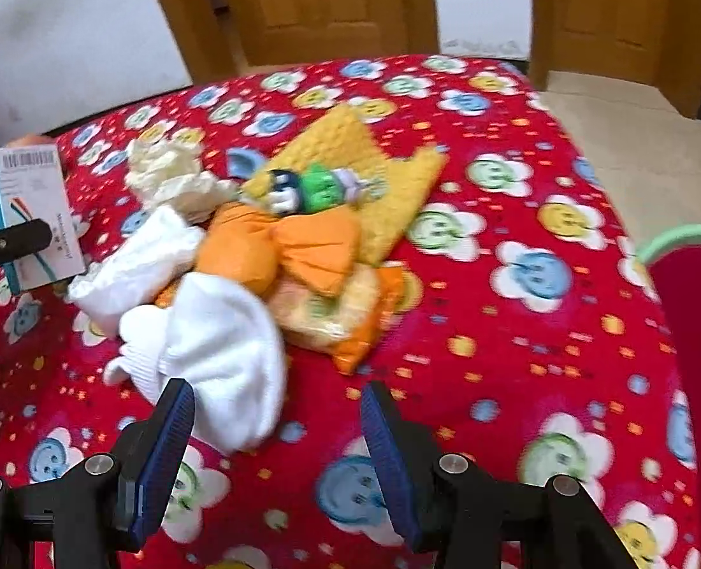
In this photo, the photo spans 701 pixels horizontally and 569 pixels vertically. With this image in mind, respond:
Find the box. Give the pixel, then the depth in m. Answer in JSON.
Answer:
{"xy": [34, 186], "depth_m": 0.173}

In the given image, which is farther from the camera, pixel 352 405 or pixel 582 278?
pixel 582 278

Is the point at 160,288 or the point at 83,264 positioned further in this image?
the point at 83,264

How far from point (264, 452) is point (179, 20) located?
5.092 ft

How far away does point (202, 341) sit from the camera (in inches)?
4.37

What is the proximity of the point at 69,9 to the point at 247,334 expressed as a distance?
1.756m

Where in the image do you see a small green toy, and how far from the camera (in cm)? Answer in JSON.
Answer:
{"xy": [315, 188], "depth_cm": 17.2}

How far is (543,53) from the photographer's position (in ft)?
3.863

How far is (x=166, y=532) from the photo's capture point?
11.3cm

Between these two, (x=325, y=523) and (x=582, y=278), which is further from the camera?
(x=582, y=278)

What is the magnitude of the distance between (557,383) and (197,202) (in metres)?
0.186

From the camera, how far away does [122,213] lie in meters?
0.229

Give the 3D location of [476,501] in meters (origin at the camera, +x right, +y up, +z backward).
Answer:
(0.027, -0.043, -0.067)

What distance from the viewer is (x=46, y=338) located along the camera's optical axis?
0.174 m

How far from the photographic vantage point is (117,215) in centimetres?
22.9

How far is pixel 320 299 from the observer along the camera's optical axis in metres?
0.145

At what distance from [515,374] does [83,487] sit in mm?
144

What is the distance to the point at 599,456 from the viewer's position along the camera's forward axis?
117 mm

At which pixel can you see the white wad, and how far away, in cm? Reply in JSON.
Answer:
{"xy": [220, 354], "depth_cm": 11.6}

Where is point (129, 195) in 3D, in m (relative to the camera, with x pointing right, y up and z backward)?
(-0.155, 0.064, -0.242)
